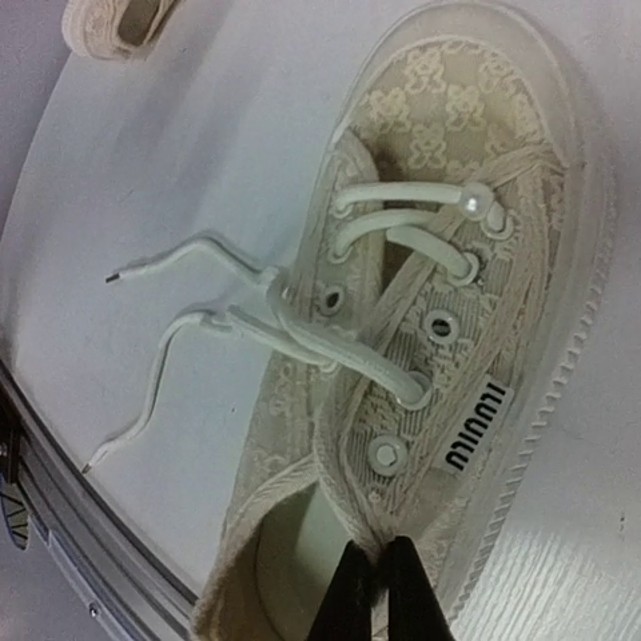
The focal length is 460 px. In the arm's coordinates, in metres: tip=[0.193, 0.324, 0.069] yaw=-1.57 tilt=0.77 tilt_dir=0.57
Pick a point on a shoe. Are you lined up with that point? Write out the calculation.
Shoe: pixel (454, 246)
Where the gripper would land if lowered straight down: (478, 490)
Error right in the image ~ 0.011 m (measured parallel to the ground, though from here the point appears left of the landing spot)
Error up in the image ~ 0.071 m
Image right, in the arm's axes = (cos(yaw), sin(yaw)) = (cos(-1.57), sin(-1.57)) = (0.001, -1.000)
Image up, in the arm's axes = (-sin(yaw), cos(yaw)) = (1.000, 0.001)
Move = error right * image right + error up * image up = 0.011 * (0.001, -1.000) + 0.071 * (1.000, 0.001) = (0.071, -0.011) m
New position = tip + move = (0.193, 0.324) + (0.071, -0.011) = (0.264, 0.313) m
Distance to move = sqrt(0.071**2 + (-0.011)**2) = 0.072 m
Lined up (within 0.02 m)? 0.072 >= 0.02, so no
